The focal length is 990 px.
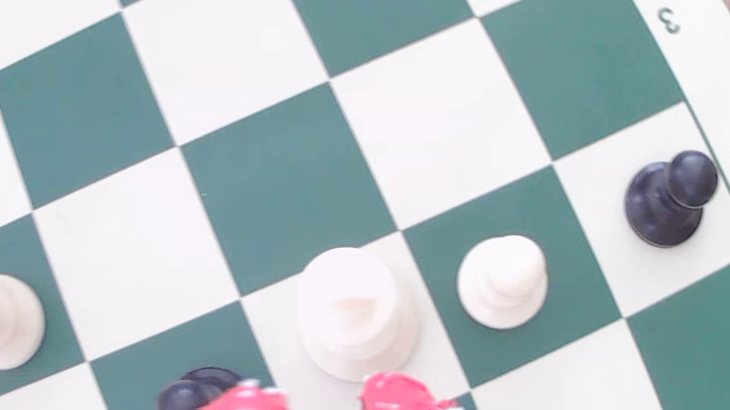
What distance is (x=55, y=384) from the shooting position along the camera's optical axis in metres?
0.20

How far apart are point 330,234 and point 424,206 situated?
0.02 m

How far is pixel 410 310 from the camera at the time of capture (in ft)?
0.66

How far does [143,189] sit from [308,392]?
0.06 metres

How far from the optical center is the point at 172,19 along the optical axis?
223 mm

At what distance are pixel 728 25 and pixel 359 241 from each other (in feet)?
0.34

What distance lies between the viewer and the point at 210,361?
205mm

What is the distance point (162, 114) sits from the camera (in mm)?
218

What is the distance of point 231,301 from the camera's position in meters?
0.21

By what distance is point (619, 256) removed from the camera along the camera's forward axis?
0.21 metres

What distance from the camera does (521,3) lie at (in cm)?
22.0

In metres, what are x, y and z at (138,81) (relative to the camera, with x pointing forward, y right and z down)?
(0.220, -0.051, -0.028)

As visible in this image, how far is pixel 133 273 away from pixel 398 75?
0.239 feet

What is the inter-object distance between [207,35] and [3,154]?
0.06m

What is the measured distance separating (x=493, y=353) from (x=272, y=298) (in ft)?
0.16

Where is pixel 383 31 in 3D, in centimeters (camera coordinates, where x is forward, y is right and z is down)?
(22.0, 0.5, -3.9)

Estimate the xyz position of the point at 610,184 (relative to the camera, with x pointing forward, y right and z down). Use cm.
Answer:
(21.0, 5.4, -0.4)

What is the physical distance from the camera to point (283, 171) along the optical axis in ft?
0.70
